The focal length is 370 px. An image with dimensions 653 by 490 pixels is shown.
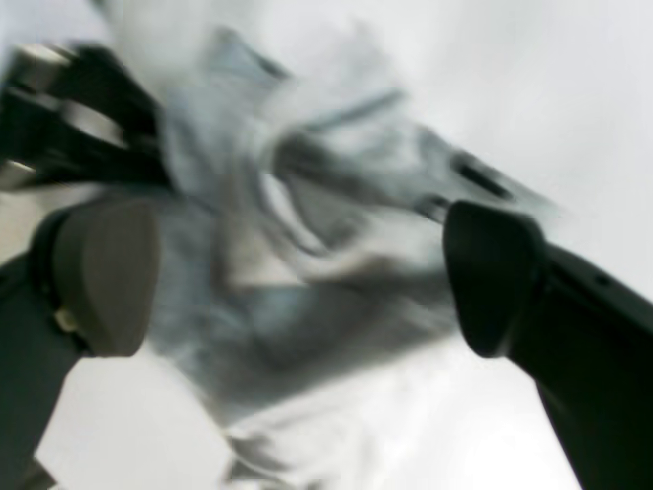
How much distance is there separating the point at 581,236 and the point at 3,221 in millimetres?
375

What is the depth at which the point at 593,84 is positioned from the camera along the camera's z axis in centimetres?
23.6

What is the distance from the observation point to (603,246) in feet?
0.739

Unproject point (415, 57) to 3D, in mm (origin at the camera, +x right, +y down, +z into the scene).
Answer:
(56, -120, 243)

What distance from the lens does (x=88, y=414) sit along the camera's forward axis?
0.227 metres

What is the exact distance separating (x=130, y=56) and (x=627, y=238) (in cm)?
33.7

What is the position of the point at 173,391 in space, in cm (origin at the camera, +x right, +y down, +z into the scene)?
(-9.7, 9.2, 22.7)

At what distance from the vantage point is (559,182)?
0.230 metres

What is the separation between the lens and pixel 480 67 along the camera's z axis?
0.240 metres

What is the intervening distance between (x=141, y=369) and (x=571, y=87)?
0.318 meters

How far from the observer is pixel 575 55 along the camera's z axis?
23.8 centimetres

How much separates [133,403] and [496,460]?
0.717ft

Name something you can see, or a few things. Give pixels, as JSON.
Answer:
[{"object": "blurred t-shirt", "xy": [271, 306]}]

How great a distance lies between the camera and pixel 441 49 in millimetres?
243

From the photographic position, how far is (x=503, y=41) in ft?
0.791
